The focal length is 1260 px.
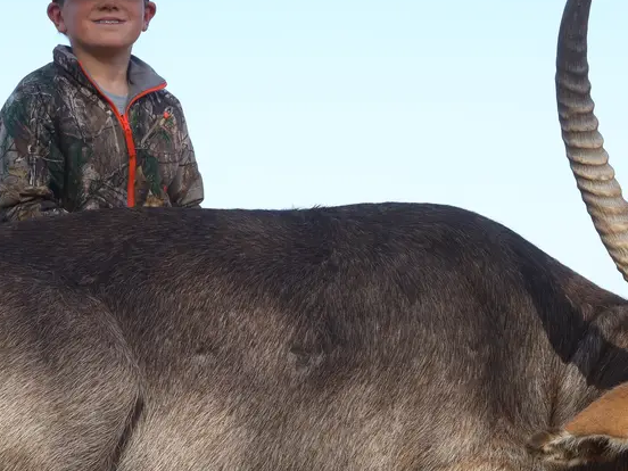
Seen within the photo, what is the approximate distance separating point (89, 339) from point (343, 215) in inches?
52.3

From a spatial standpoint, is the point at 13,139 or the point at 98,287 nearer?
the point at 98,287

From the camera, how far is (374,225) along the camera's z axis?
16.8 ft

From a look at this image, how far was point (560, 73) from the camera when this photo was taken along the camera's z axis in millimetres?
4207

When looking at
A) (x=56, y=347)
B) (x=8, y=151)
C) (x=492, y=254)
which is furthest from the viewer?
(x=8, y=151)

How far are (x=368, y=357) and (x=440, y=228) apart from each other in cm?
75

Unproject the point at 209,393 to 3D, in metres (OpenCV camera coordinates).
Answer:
(-0.37, 0.57, 4.49)

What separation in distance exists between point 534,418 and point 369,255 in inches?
35.2

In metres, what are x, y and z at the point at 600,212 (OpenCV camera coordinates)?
(0.97, -0.08, 4.27)

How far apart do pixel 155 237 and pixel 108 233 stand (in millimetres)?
178

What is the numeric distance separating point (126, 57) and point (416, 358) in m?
2.70

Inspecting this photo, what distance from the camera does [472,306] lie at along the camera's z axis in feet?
16.0

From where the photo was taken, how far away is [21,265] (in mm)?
4543

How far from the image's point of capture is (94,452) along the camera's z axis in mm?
4228

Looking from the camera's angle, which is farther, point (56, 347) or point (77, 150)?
point (77, 150)

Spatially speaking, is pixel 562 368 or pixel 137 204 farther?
pixel 137 204

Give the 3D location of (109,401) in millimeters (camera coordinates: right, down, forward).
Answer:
(-699, 567, 4269)

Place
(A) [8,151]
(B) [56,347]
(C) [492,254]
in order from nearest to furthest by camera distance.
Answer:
(B) [56,347]
(C) [492,254]
(A) [8,151]

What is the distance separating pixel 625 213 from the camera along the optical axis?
168 inches

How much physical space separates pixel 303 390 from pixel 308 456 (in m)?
0.24

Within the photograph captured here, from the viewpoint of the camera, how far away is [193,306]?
460 cm

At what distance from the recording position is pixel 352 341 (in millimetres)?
4716

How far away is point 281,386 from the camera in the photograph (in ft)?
15.0
